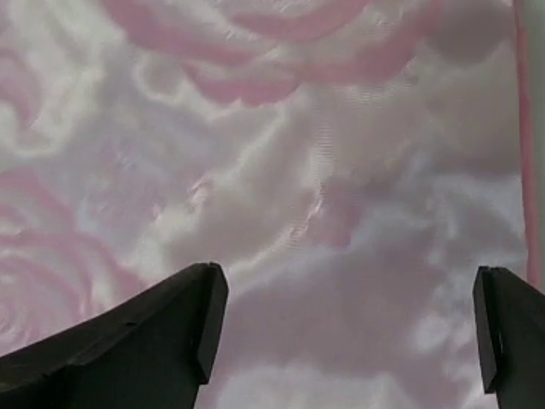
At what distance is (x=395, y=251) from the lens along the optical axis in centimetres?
21.5

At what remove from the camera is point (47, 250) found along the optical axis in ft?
0.898

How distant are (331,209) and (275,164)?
0.085ft

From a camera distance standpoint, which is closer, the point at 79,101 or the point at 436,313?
the point at 436,313

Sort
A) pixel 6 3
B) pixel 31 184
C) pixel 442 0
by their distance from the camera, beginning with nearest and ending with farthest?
pixel 442 0 < pixel 6 3 < pixel 31 184

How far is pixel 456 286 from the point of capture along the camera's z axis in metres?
0.211

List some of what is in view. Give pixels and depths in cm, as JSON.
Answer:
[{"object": "cloth", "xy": [251, 70], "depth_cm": 21.2}]

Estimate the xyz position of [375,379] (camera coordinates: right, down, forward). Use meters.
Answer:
(0.042, 0.070, 0.237)

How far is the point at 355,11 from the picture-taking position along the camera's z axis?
0.631ft

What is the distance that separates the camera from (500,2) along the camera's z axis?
6.88 inches

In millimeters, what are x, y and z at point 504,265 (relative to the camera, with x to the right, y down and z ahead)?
(82, 22, 201)

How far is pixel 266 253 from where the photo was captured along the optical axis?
23.4 cm

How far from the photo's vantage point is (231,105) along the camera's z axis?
0.218 meters

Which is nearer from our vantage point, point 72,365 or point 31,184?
point 72,365

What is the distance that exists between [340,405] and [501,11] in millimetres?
166

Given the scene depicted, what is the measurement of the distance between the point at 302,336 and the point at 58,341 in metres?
0.150

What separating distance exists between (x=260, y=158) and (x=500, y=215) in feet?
0.289

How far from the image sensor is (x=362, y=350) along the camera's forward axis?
0.767ft
